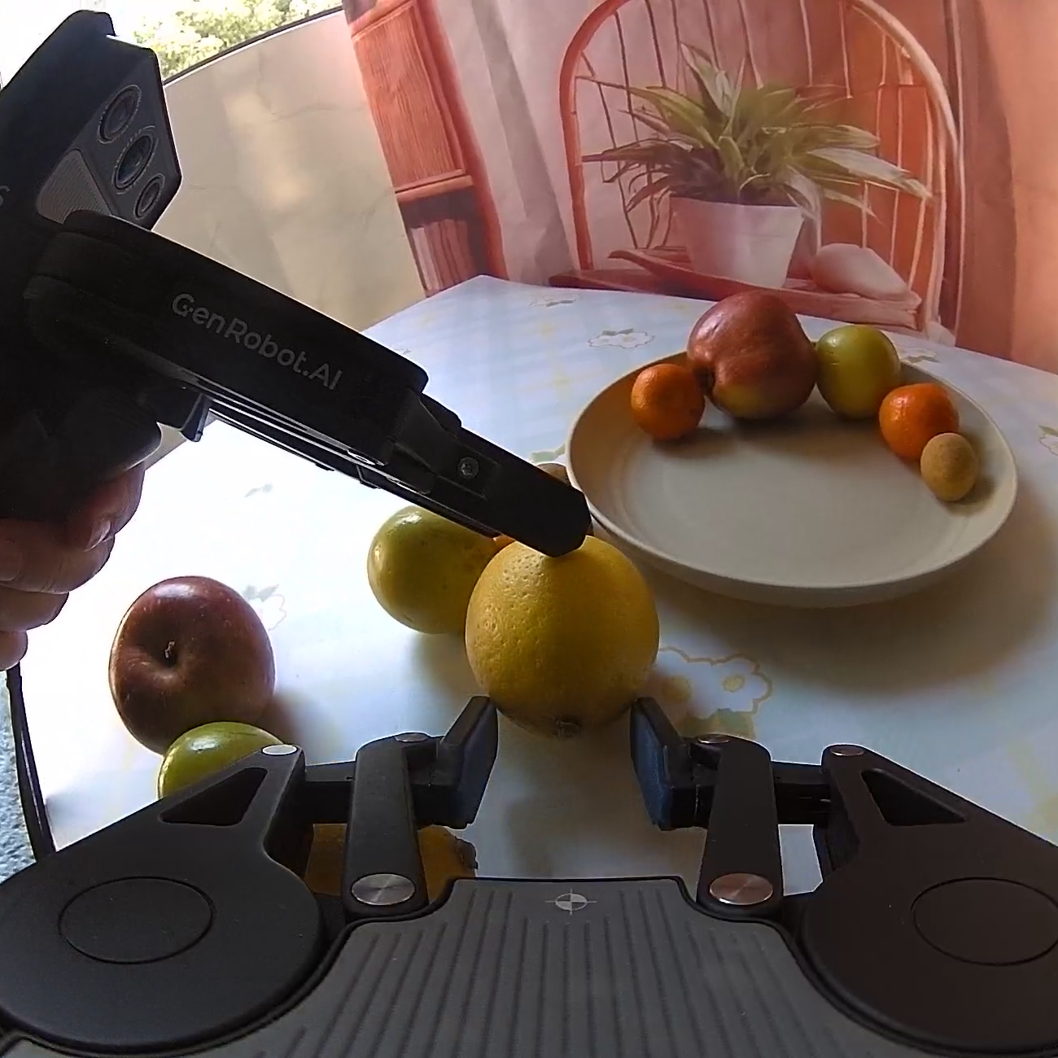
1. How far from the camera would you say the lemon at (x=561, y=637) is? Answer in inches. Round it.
The depth is 5 inches.
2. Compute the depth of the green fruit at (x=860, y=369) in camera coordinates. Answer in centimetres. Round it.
I'd estimate 25 centimetres.
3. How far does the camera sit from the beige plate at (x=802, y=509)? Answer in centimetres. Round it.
Roughly 24 centimetres from the viewpoint.
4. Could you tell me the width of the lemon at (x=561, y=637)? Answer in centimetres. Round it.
Something like 5 centimetres.
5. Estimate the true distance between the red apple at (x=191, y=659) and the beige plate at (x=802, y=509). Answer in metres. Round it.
About 0.23 metres apart.
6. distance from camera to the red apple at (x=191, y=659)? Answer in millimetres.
Maybe 168 millimetres.
